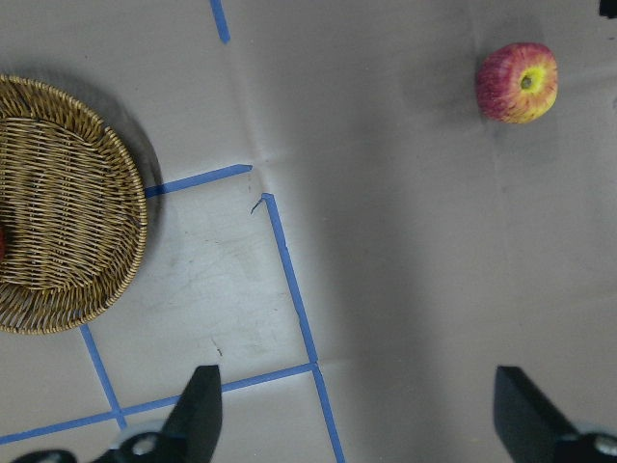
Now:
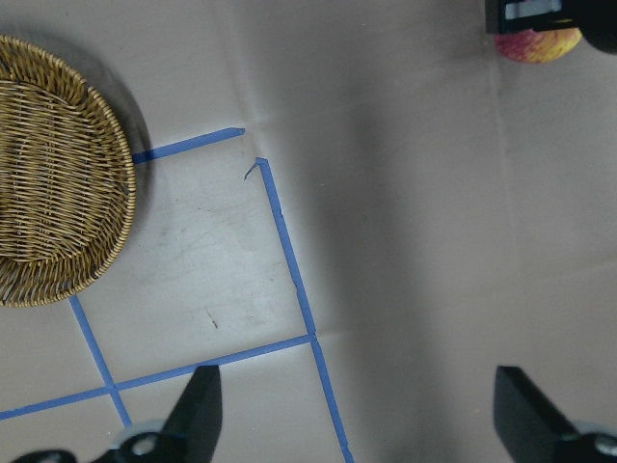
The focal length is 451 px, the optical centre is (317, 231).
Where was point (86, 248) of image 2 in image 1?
[97, 277]
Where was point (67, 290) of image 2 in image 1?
[78, 319]
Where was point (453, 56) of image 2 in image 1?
[451, 99]
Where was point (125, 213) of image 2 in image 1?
[137, 246]
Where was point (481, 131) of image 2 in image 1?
[478, 170]
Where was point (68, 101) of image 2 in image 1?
[85, 138]
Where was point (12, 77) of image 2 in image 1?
[32, 115]
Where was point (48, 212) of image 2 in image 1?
[62, 243]
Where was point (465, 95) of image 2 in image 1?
[463, 136]
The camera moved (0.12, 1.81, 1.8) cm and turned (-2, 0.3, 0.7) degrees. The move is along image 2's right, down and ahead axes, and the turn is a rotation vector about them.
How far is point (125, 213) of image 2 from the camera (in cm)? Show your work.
Same point in image 1: (137, 246)
Lens distortion: small
Corrected for the turn = (137, 246) rotated by (2, -0.3, -0.7) degrees = (134, 232)
Disparity in y = 232 - 213 = 19 px
Pixels from centre = 232 - 231 = 1 px
Depth = (focal length * move down - pixels from centre * move ahead) / disparity = (451 * 1.81 - 1 * 1.8) / 19 = (816.31 - 1.8) / 19 = 814.51 / 19 = 42.9 cm
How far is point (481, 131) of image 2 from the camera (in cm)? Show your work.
Same point in image 1: (478, 170)
Lens distortion: small
Corrected for the turn = (478, 170) rotated by (2, -0.3, -0.7) degrees = (475, 152)
Disparity in y = 152 - 131 = 21 px
Pixels from centre = 152 - 231 = -79 px
Depth = (focal length * move down - pixels from centre * move ahead) / disparity = (451 * 1.81 - (-79) * 1.8) / 21 = (816.31 - (-142.2)) / 21 = 958.51 / 21 = 45.6 cm
